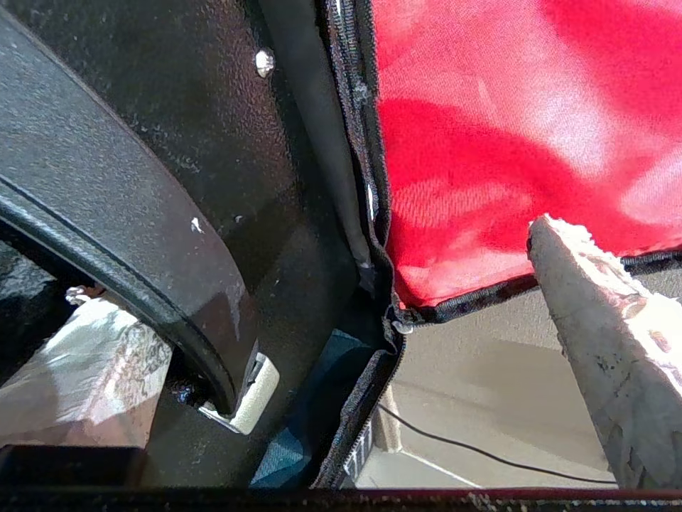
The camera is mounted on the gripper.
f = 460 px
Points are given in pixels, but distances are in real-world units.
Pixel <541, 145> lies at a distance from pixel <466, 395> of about 0.416m.
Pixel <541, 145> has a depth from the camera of 0.185m.
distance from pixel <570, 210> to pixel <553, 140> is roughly 0.037m
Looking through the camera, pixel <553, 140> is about 0.184m away.
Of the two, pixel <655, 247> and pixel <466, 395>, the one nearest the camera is pixel <655, 247>.
